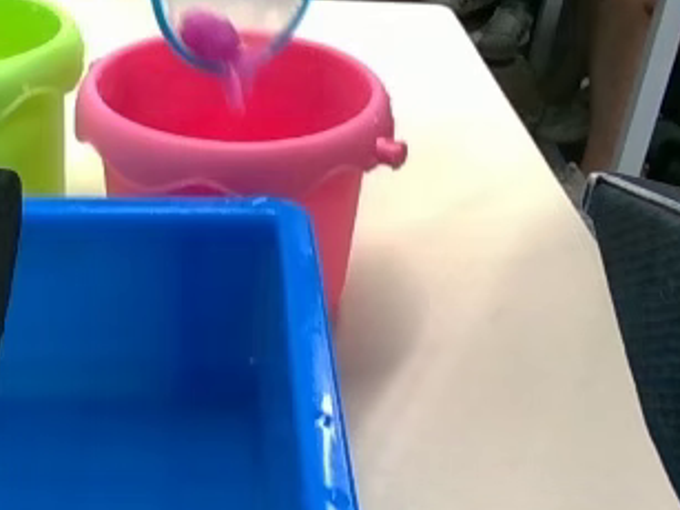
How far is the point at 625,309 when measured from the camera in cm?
9.2

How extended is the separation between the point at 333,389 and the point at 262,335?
6.8cm

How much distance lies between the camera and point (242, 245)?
0.889 feet

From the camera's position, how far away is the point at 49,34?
38.3 cm

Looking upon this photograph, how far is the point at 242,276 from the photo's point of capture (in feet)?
0.904

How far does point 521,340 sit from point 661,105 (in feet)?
3.623

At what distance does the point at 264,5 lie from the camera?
0.322m

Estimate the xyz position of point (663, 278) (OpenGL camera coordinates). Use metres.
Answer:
(0.030, -0.002, -0.085)

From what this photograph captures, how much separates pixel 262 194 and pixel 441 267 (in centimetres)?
14.8

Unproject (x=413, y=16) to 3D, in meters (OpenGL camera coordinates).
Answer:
(0.060, 0.200, -0.714)

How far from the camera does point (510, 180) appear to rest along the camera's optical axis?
1.608 ft

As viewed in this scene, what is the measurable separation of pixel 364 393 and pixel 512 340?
72mm

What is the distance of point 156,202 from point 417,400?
130mm

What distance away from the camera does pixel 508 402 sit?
1.116ft

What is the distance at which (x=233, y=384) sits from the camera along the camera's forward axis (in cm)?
29.0

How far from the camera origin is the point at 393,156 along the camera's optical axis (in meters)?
0.300

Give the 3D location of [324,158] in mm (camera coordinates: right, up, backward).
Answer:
(-6, 32, -283)

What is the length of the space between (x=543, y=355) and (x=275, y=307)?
14.9 cm

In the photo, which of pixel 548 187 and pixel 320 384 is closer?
pixel 320 384
